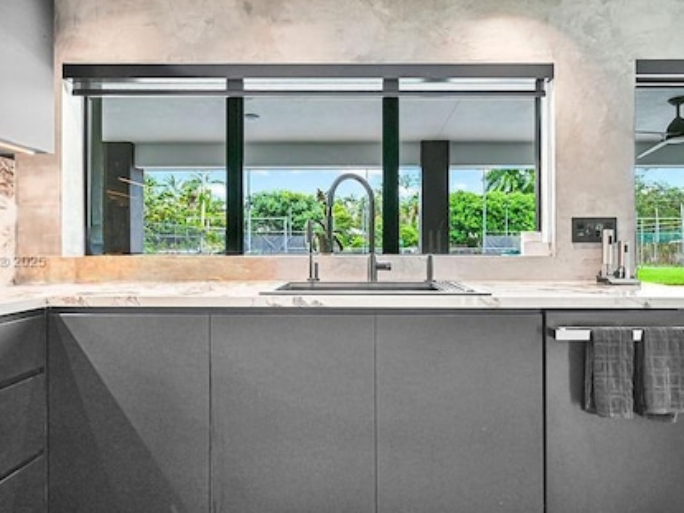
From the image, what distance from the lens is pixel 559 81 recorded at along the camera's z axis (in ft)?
10.5

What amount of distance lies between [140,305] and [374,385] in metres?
0.86

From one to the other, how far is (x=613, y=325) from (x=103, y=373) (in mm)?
1775

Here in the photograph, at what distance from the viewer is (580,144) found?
3200 millimetres

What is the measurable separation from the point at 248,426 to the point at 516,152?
187cm

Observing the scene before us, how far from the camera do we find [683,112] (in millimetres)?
3498

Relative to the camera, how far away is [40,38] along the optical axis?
2.96m

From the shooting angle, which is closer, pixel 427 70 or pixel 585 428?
pixel 585 428

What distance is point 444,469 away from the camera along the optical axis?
2.37 metres

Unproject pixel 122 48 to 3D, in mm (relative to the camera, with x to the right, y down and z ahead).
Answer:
(-1022, -969, 3244)

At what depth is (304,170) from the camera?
3331 mm

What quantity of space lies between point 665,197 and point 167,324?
2550 mm

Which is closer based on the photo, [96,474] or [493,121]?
[96,474]

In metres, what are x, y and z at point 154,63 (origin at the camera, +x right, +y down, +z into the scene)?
(-0.88, -0.90, 3.25)

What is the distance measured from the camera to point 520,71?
10.5ft

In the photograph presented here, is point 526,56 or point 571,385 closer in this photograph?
point 571,385

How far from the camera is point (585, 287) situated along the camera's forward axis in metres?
2.79

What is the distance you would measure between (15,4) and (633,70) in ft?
8.85

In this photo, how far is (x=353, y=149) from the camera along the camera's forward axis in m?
3.34

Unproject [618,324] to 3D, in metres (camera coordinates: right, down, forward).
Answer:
(0.95, 0.23, 2.33)

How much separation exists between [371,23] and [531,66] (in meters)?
0.78
